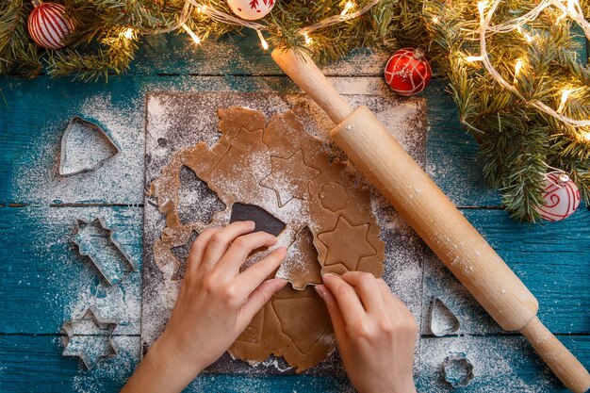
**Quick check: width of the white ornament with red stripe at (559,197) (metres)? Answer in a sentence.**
The true width of the white ornament with red stripe at (559,197) is 0.046 metres.

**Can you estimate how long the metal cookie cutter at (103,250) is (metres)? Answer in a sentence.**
The estimate for the length of the metal cookie cutter at (103,250) is 0.076 metres.

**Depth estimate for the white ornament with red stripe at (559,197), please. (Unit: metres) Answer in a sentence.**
In this image, the depth of the white ornament with red stripe at (559,197) is roughly 0.623 metres.

